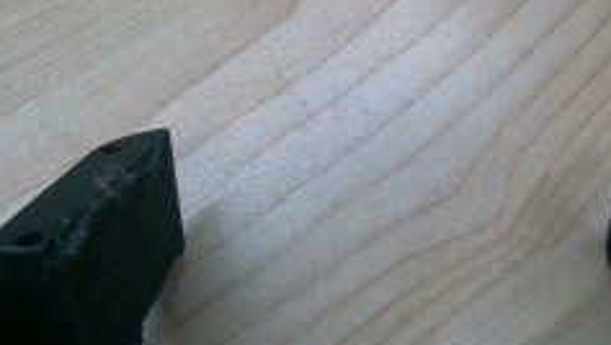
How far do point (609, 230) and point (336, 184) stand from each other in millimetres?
49

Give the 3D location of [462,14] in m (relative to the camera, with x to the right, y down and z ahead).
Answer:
(0.034, -0.034, 0.119)

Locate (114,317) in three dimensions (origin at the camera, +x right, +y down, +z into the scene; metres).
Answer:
(-0.024, 0.018, 0.072)

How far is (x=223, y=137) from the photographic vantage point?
10.9 centimetres

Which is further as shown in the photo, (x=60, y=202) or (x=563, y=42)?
(x=563, y=42)

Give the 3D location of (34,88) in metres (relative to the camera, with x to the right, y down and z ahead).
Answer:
(-0.054, -0.017, 0.116)

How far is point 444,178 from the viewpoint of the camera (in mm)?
103

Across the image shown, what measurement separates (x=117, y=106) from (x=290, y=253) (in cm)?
4.6

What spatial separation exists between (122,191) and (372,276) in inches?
1.73

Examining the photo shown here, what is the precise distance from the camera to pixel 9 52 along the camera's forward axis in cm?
12.1

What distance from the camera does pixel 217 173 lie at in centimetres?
10.6

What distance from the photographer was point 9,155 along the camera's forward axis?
11.0cm

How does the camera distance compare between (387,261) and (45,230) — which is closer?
(45,230)

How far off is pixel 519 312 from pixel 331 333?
0.032 metres

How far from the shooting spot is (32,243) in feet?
0.209

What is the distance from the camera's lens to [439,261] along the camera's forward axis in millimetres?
96

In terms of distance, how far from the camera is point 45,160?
4.29 inches

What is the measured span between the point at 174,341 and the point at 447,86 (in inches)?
2.75

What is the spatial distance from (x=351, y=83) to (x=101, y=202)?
2.32 inches

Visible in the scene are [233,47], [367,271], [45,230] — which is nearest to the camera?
[45,230]

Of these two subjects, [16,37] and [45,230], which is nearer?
[45,230]

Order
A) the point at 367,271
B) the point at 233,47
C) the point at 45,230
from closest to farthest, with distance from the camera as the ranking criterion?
the point at 45,230, the point at 367,271, the point at 233,47

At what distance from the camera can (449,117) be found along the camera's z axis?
10.8 cm
